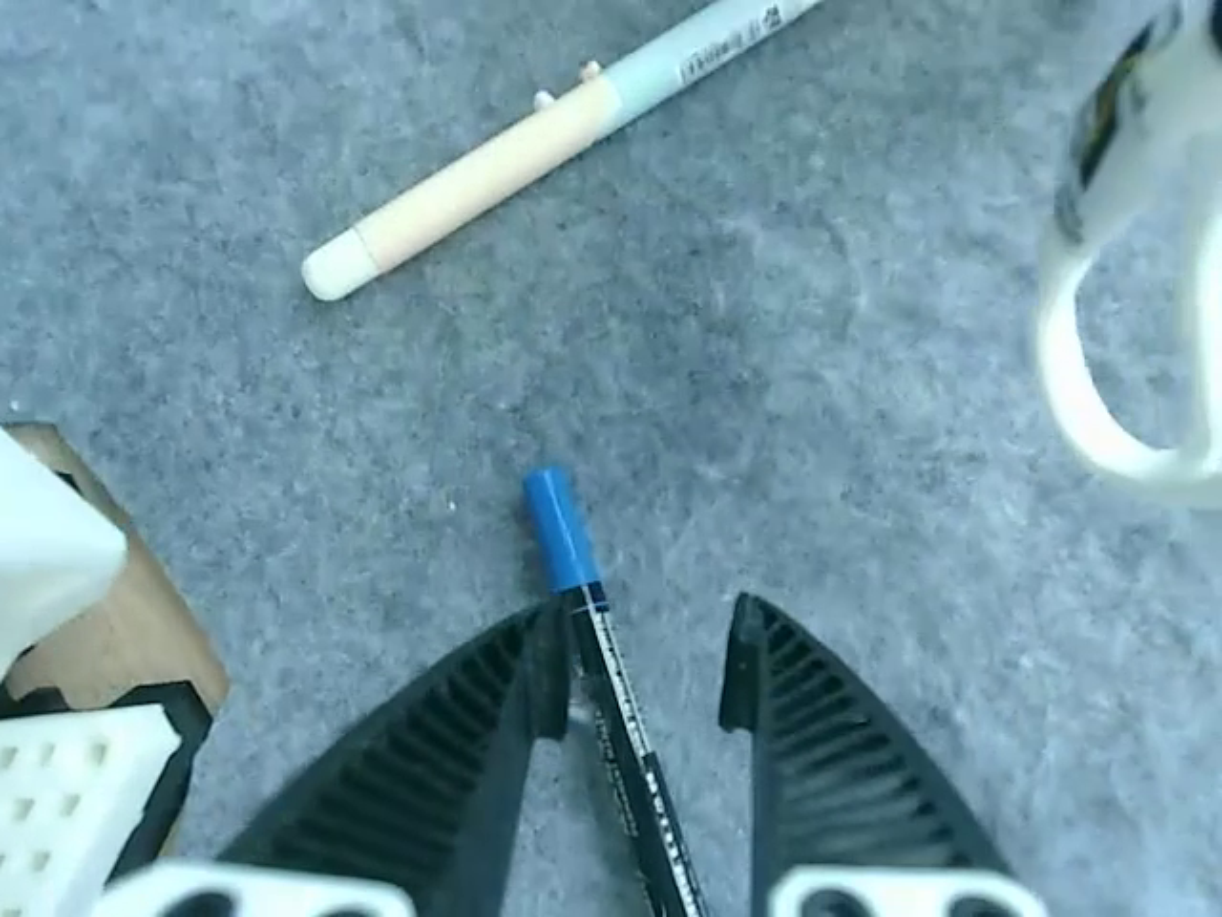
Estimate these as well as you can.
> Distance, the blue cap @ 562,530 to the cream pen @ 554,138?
8.6 cm.
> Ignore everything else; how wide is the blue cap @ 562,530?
1.0 cm.
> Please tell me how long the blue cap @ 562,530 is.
2.5 cm.
